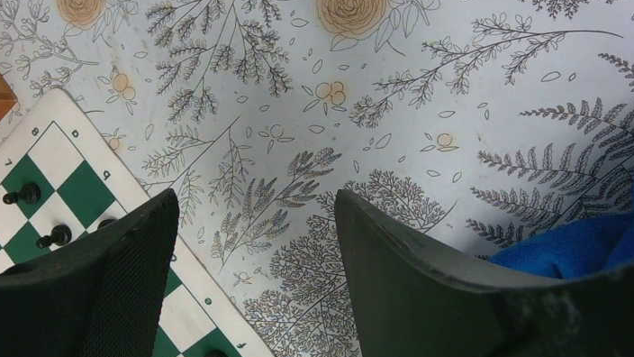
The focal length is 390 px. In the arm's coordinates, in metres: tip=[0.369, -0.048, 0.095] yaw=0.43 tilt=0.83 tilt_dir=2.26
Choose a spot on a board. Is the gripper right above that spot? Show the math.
Board: pixel (55, 153)
Spot straight below the gripper: (300, 169)
Gap right in the picture ~ -0.181 m
Gap up in the picture ~ 0.007 m
Picture right, in the arm's axes = (cos(yaw), sin(yaw)) = (cos(0.43), sin(0.43)) = (0.909, 0.417)
Picture up, in the arm's axes = (-sin(yaw), cos(yaw)) = (-0.417, 0.909)
Move = gap right * picture right + gap up * picture up = -0.181 * (0.909, 0.417) + 0.007 * (-0.417, 0.909) = (-0.167, -0.069) m
Target = tip + move = (0.369, -0.048) + (-0.167, -0.069) = (0.202, -0.117) m
Length of the move = sqrt((-0.167)**2 + (-0.069)**2) = 0.181 m
Lined up (within 0.02 m)? 0.181 >= 0.02, so no
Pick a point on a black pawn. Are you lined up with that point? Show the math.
Black pawn: pixel (58, 233)
Spot straight below the gripper: (300, 169)
Gap right in the picture ~ -0.179 m
Gap up in the picture ~ -0.051 m
Picture right, in the arm's axes = (cos(yaw), sin(yaw)) = (cos(0.43), sin(0.43)) = (0.909, 0.417)
Picture up, in the arm's axes = (-sin(yaw), cos(yaw)) = (-0.417, 0.909)
Move = gap right * picture right + gap up * picture up = -0.179 * (0.909, 0.417) + (-0.051) * (-0.417, 0.909) = (-0.141, -0.121) m
Target = tip + move = (0.369, -0.048) + (-0.141, -0.121) = (0.228, -0.169) m
Length of the move = sqrt((-0.141)**2 + (-0.121)**2) = 0.186 m
Lined up (within 0.02 m)? 0.186 >= 0.02, so no
